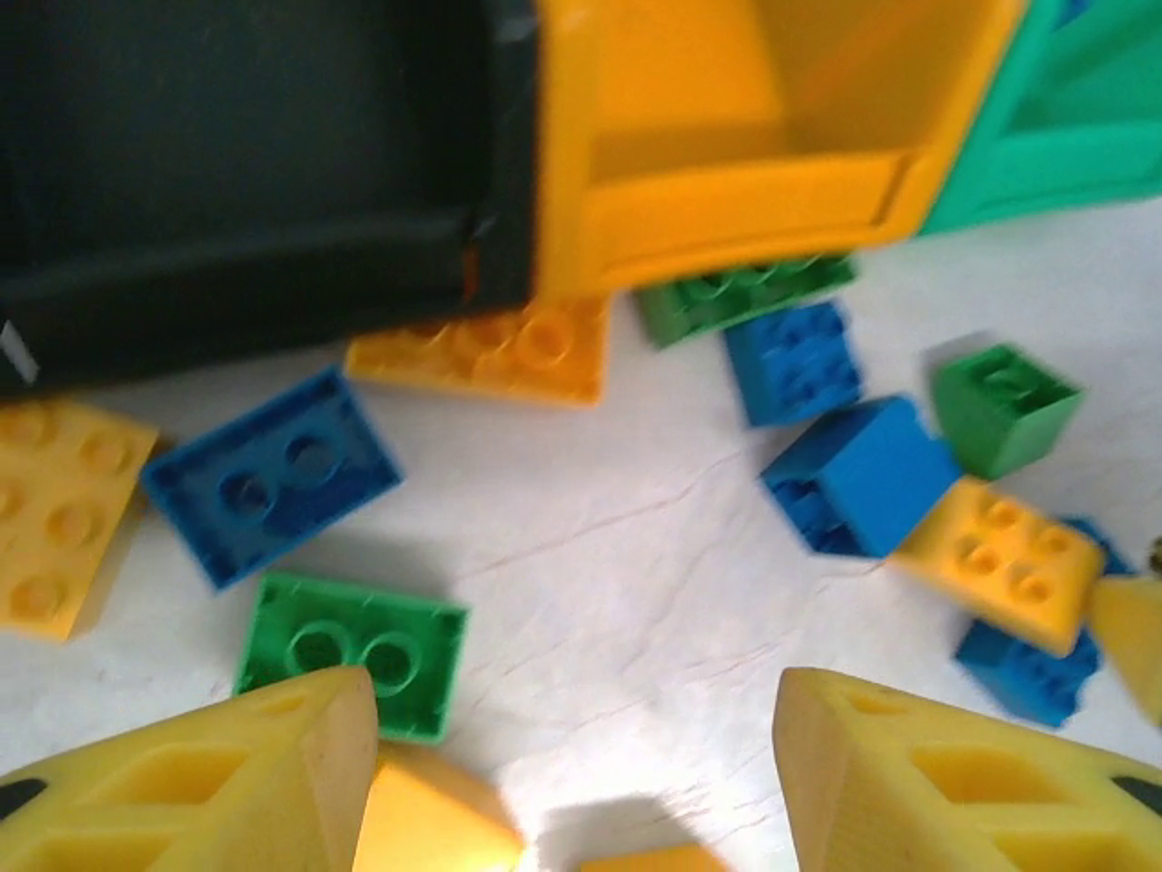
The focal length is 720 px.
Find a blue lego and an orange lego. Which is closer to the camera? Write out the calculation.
Blue lego: pixel (251, 489), depth ≈ 16.2 cm
Orange lego: pixel (1014, 564), depth ≈ 21.2 cm
Comparison: 16.2 < 21.2
Closer to the camera: blue lego
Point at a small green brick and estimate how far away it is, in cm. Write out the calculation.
Pixel: (313, 625)
Edge pixels: (250, 639), (455, 678)
Size in pixels = √((455 - 250)² + (678 - 639)²) = 209 px
Real size ≈ 4.7 cm
Depth = focal length · real size / size in pixels = 720 · 4.7 / 209 = 16.2 cm
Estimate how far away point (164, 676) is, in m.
0.169
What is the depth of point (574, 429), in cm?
20.6
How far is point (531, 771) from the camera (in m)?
0.194
